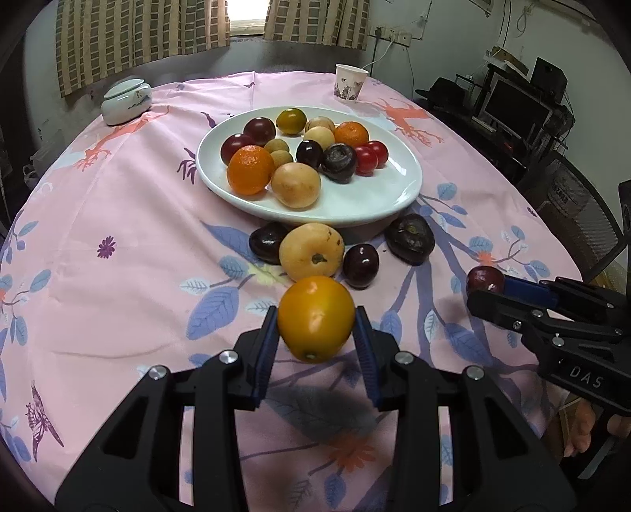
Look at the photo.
- more distant: the spot at (337, 208) or the spot at (366, 138): spot at (366, 138)
- more distant: the spot at (229, 66) or the spot at (193, 382): spot at (229, 66)
- more distant: the spot at (339, 437) or the spot at (131, 329): spot at (131, 329)
- distance from camera to the spot at (275, 225) (centimetres): 18.7
- straight-line distance the spot at (275, 225) to the spot at (339, 437) (centimetres): 15.7
- measured distance the spot at (193, 382) to the spot at (229, 66) (centimetres): 124.2
